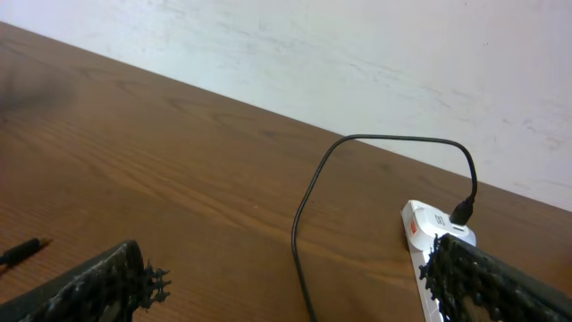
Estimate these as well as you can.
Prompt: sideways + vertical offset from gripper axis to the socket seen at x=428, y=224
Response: Right 0.163 m; down 0.132 m

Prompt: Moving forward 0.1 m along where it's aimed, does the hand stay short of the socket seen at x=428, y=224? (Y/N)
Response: Y

